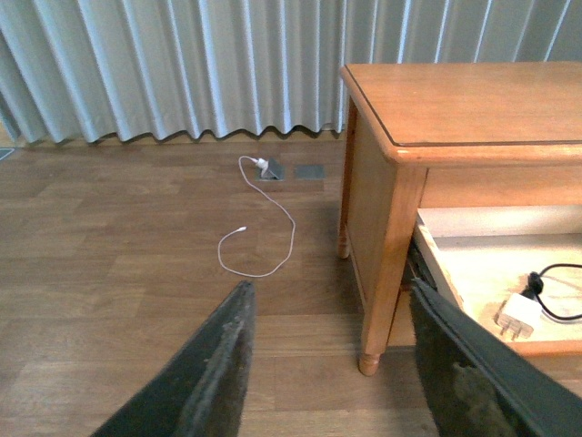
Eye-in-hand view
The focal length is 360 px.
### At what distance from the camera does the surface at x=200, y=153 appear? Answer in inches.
65.0in

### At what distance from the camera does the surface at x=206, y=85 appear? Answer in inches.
62.6in

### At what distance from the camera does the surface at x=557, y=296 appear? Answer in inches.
19.2in

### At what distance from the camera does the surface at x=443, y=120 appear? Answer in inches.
18.6in

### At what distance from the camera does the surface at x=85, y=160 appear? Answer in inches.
63.7in

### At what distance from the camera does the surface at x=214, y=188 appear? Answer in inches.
54.4in

